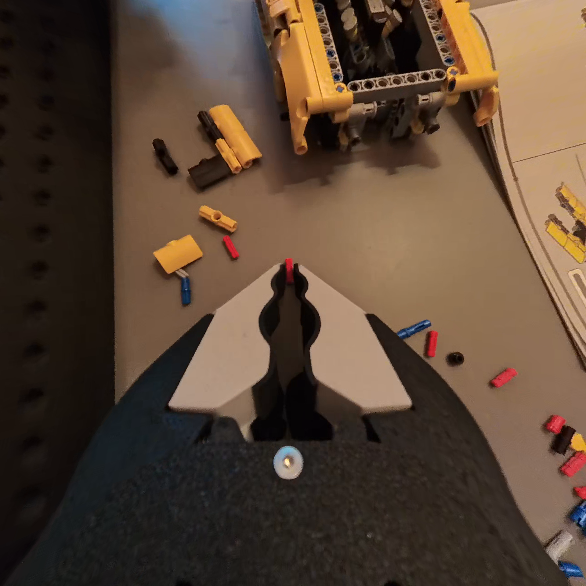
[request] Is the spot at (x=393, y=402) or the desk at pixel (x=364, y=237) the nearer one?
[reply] the spot at (x=393, y=402)
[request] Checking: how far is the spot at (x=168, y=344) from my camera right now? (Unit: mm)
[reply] 146 millimetres
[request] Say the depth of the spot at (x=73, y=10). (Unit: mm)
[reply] 167 millimetres
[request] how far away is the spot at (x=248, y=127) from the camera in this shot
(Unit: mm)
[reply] 176 millimetres
